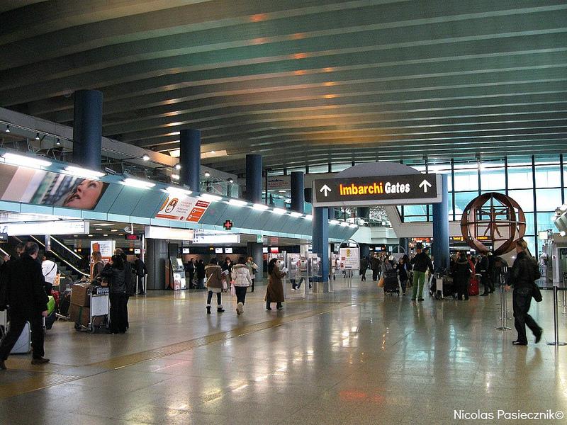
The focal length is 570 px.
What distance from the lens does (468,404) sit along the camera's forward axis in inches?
221

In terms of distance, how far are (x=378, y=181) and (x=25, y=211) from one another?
10735mm

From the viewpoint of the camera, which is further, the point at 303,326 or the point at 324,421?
the point at 303,326

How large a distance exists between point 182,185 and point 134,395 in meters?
16.4

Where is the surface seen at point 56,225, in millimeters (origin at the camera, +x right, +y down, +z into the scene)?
(-7447, 430, 18672)

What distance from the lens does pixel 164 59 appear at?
15.6 meters

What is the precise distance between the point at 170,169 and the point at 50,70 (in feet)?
25.7

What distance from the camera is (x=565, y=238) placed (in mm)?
26484

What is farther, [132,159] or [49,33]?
[132,159]

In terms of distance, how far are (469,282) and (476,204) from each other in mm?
9834

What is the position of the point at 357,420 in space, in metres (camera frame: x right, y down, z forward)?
(0.67, 1.87, 5.12)

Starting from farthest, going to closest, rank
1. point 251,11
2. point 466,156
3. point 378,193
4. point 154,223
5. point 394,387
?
point 466,156 > point 154,223 > point 378,193 > point 251,11 > point 394,387

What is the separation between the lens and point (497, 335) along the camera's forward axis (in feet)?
34.3

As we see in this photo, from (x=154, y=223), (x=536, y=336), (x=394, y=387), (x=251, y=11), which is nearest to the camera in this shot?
(x=394, y=387)

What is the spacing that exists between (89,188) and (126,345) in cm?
907

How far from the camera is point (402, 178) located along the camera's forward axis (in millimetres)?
18219

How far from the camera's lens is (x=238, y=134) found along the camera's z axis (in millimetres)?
24719

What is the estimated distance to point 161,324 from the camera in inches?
511

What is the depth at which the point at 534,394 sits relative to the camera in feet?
19.7

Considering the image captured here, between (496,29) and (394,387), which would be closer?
(394,387)

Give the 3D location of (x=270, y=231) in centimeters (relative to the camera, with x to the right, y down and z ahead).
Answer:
(-72, 107, 3138)

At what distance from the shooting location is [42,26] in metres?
12.6

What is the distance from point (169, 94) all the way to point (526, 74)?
11213 millimetres
